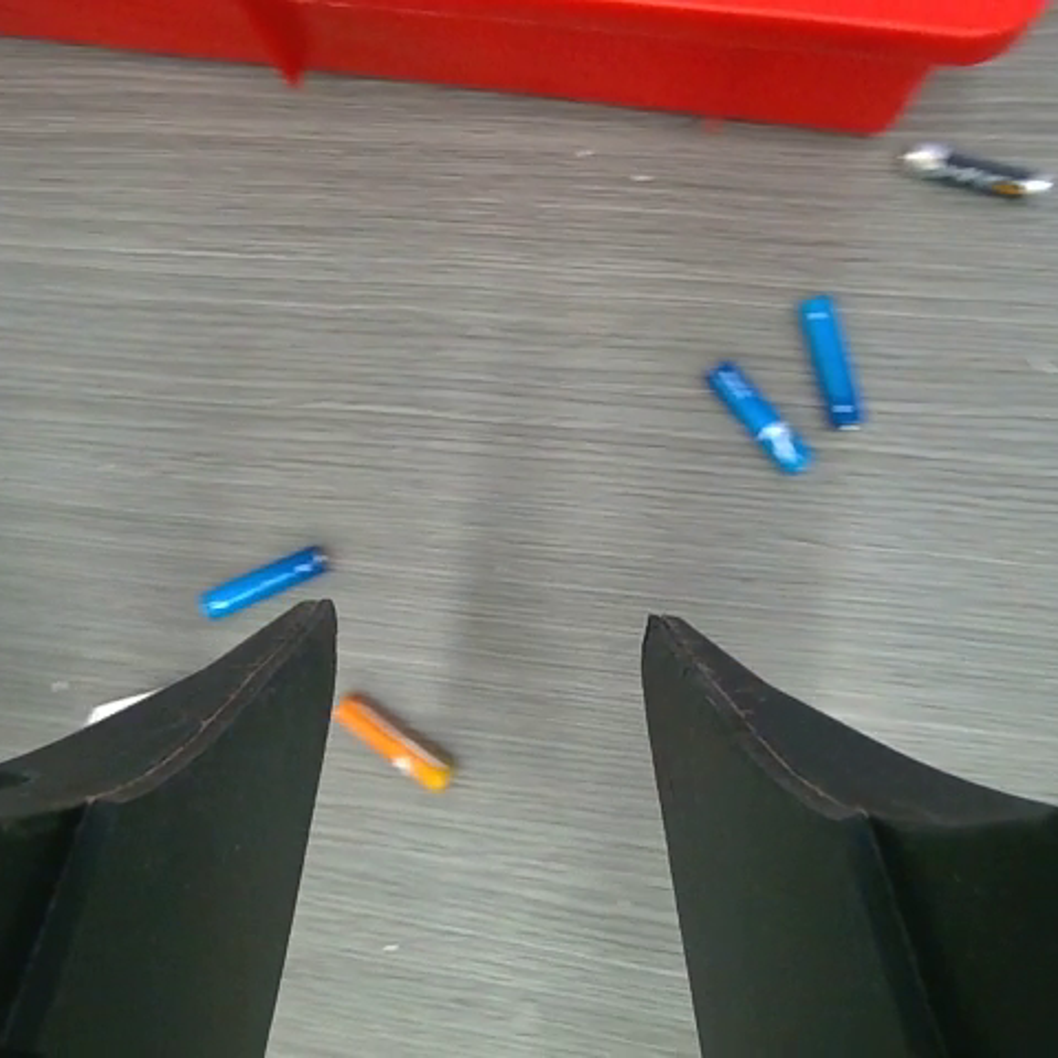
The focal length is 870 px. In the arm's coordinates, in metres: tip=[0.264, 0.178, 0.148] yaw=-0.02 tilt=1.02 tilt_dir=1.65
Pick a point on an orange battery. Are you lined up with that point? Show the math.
Orange battery: at (358, 715)
Going straight down, the gripper lands at: (555, 639)
Offset right in the picture: about -0.062 m
Offset up in the picture: about -0.025 m
Picture right, in the arm's axes = (cos(yaw), sin(yaw)) = (cos(-0.02), sin(-0.02)) = (1.000, -0.020)
Picture up, in the arm's axes = (-sin(yaw), cos(yaw)) = (0.020, 1.000)
Move = offset right * picture right + offset up * picture up = -0.062 * (1.000, -0.020) + (-0.025) * (0.020, 1.000) = (-0.062, -0.024) m
Goal = tip + move = (0.264, 0.178) + (-0.062, -0.024) = (0.202, 0.154) m
Distance to move = sqrt((-0.062)^2 + (-0.024)^2) = 0.066 m
Lined up (within 0.02 m)? 0.066 >= 0.02, so no
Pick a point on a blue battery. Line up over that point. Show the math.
Blue battery: at (730, 384)
Going straight down, the gripper lands at: (555, 639)
Offset right in the picture: about 0.056 m
Offset up in the picture: about 0.079 m
Picture right, in the arm's axes = (cos(yaw), sin(yaw)) = (cos(-0.02), sin(-0.02)) = (1.000, -0.020)
Picture up, in the arm's axes = (-sin(yaw), cos(yaw)) = (0.020, 1.000)
Move = offset right * picture right + offset up * picture up = 0.056 * (1.000, -0.020) + 0.079 * (0.020, 1.000) = (0.058, 0.078) m
Goal = tip + move = (0.264, 0.178) + (0.058, 0.078) = (0.322, 0.256) m
Distance to move = sqrt(0.058^2 + 0.078^2) = 0.097 m
Lined up to begin with (within 0.02 m)? 0.097 >= 0.02, so no
